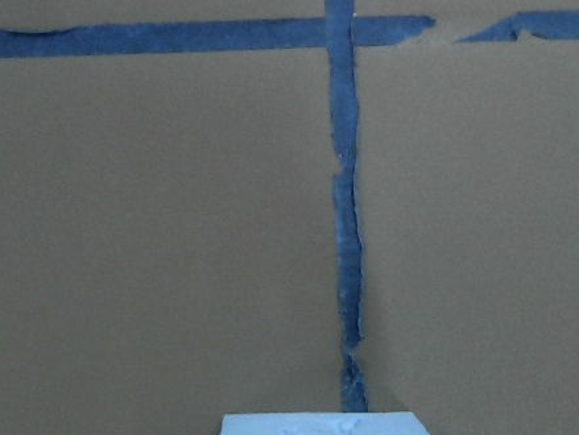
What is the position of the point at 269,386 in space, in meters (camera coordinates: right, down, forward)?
(-0.007, 0.056, 0.204)

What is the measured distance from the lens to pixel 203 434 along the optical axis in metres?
0.203

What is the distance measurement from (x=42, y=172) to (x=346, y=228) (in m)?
0.102

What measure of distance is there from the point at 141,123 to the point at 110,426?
10.1cm

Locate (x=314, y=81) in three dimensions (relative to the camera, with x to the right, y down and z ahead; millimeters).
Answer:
(8, -46, 203)

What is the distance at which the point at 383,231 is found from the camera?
0.206 meters

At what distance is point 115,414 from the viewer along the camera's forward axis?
0.200 m

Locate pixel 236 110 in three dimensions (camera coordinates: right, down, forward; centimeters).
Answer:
(-1.8, -3.6, 20.2)

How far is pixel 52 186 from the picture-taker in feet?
0.648

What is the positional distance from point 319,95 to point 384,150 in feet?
0.094

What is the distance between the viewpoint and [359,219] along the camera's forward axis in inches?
8.06

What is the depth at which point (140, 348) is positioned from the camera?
0.201 metres

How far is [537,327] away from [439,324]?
3.3 centimetres

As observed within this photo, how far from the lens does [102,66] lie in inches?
7.80

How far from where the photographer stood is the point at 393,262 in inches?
8.13

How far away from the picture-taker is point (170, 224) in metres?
0.201

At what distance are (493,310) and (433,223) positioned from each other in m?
0.036

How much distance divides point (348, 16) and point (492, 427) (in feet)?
0.481
